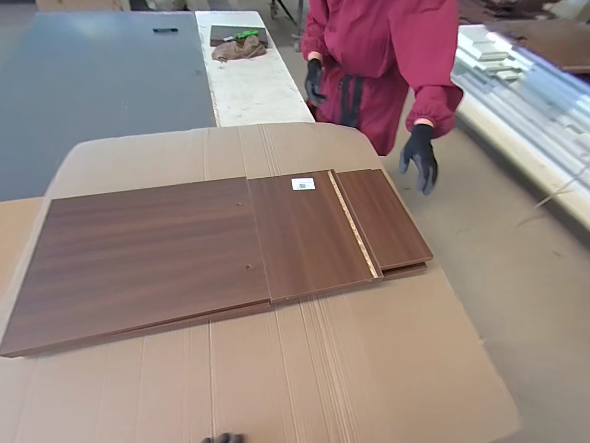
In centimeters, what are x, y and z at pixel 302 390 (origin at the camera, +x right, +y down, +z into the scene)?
(1.4, 31.3, 50.8)

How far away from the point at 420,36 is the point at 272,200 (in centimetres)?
60.3

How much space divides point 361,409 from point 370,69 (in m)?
0.965

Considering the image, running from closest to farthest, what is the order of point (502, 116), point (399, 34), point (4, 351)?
point (4, 351) → point (399, 34) → point (502, 116)

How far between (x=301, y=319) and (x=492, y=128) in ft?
7.657

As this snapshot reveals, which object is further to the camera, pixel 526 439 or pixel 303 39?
pixel 526 439

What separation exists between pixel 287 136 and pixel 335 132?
0.194 meters

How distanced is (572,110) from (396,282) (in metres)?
1.905

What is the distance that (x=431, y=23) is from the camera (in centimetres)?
72.4

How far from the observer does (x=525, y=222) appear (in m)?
1.818

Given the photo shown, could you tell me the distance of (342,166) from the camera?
3.032ft

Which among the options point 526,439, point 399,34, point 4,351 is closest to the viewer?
point 4,351

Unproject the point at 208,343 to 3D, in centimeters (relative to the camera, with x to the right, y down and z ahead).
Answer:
(-17.2, 24.1, 54.3)

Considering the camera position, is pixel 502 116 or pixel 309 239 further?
pixel 502 116

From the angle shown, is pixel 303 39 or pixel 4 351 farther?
pixel 303 39

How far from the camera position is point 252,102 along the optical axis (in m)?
1.200

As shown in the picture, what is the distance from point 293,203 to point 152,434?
52.5 centimetres

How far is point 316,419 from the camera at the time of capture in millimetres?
489

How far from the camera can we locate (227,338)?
55.1cm

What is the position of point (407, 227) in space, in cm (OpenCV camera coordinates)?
(27.8, 1.5, 67.8)

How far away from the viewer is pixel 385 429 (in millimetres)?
491

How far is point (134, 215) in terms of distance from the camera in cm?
64.1

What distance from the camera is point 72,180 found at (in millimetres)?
793
